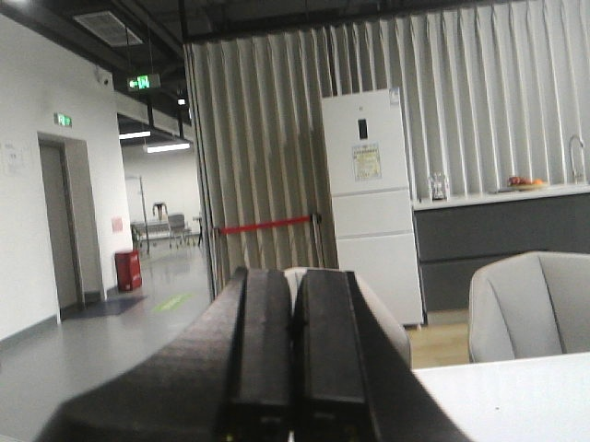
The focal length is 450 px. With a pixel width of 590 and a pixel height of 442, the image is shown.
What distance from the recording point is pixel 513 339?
1067 mm

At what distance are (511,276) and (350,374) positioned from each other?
1.18m

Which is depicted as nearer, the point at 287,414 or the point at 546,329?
the point at 287,414

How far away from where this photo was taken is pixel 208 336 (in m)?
0.08

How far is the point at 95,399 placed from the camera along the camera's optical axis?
0.07 meters

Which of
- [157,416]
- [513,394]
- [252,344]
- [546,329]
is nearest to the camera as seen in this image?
[157,416]

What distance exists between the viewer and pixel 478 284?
43.93 inches

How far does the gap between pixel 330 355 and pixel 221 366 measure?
19mm

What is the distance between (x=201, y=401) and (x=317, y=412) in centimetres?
1.8

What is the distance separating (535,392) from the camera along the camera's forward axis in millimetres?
776

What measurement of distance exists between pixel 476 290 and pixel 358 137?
2.24 m

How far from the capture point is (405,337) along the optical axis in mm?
1107

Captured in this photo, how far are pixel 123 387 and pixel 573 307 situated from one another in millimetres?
1248

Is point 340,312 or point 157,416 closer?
point 157,416

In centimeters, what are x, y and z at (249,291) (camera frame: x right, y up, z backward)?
(-1.1, -2.1, -10.3)

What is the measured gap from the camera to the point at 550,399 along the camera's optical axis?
0.75 metres

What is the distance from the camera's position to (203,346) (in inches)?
3.13

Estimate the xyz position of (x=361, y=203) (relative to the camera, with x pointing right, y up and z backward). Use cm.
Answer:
(47.9, -2.4, -327.6)

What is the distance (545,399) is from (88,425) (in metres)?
0.87

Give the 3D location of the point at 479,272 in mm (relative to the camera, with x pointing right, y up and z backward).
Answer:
(467, -182, -1154)

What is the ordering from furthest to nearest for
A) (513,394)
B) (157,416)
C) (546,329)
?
(546,329), (513,394), (157,416)

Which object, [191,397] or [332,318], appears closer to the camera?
[191,397]

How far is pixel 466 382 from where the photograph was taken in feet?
2.76
